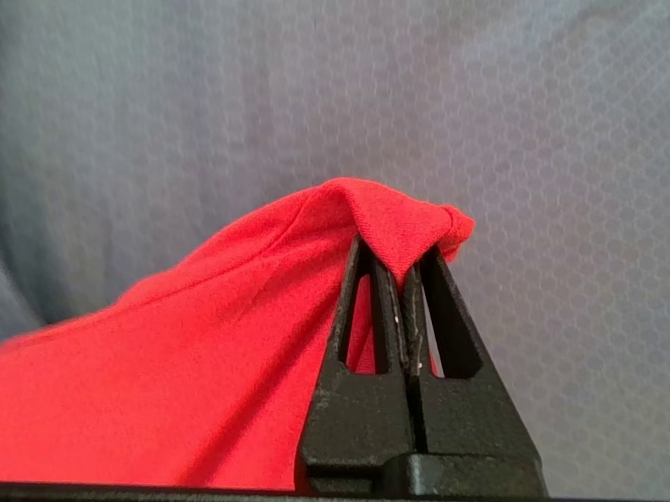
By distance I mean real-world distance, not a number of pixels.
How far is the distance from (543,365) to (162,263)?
172 mm

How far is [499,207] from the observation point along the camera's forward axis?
0.642ft

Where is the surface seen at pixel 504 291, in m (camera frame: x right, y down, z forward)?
(0.073, 0.017, 0.193)

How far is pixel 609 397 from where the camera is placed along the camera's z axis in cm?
18.9

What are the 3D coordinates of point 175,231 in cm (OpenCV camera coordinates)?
(-7.1, -0.9, 20.2)

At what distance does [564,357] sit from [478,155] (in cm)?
9.6

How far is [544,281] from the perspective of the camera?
19.3 centimetres

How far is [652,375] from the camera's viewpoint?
190 mm

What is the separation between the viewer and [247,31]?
0.667 feet

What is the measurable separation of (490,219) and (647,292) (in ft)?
0.25

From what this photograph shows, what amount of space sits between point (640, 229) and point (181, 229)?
0.20 metres

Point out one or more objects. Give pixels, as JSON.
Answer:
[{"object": "red cloth", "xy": [183, 363]}]

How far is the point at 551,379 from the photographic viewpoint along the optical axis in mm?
189

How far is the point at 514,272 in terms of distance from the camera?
0.635 ft

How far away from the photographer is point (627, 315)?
0.629ft
